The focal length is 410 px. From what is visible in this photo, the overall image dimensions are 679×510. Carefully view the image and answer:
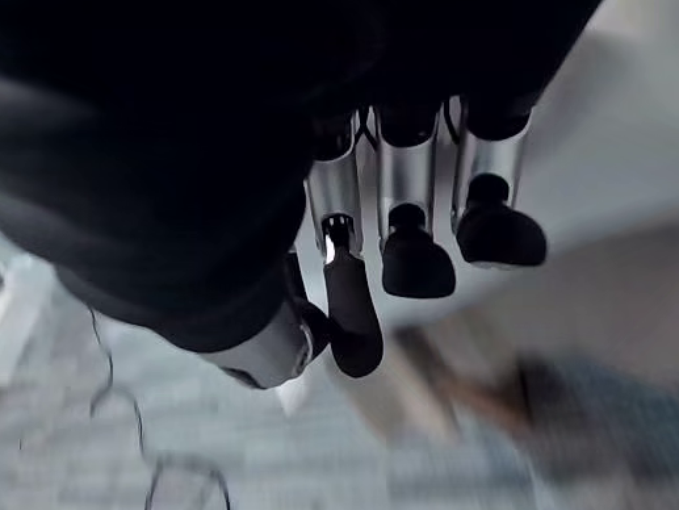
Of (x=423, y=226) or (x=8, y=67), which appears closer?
(x=8, y=67)

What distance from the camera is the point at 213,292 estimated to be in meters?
0.090

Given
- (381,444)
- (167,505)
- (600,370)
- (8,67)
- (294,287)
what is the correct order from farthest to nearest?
(167,505) > (381,444) > (600,370) > (294,287) > (8,67)

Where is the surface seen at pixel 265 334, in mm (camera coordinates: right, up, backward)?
(-25, -27, -138)

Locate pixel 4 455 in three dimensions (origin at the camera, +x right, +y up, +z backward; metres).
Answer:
(-1.078, -0.644, -1.259)

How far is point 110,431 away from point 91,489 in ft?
0.433

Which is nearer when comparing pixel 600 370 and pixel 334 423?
pixel 600 370

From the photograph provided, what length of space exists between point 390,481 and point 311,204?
552 mm

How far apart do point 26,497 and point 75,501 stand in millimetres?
263

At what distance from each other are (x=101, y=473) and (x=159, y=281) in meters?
1.137

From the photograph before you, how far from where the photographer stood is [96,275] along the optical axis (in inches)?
3.10

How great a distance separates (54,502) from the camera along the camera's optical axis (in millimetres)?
995

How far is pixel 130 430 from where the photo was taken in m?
0.960

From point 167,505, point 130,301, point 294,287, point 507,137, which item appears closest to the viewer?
point 130,301

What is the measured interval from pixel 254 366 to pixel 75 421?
1.265 metres

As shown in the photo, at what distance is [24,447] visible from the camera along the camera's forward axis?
3.960ft

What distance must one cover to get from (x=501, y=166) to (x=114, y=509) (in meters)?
1.093

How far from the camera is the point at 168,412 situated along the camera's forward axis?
0.917 m

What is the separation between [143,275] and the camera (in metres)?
0.080

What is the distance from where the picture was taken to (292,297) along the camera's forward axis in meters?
0.140

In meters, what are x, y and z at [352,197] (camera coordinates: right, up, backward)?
(0.004, 0.020, -0.145)

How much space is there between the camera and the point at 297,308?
0.490 feet

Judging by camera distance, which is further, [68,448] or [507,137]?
[68,448]
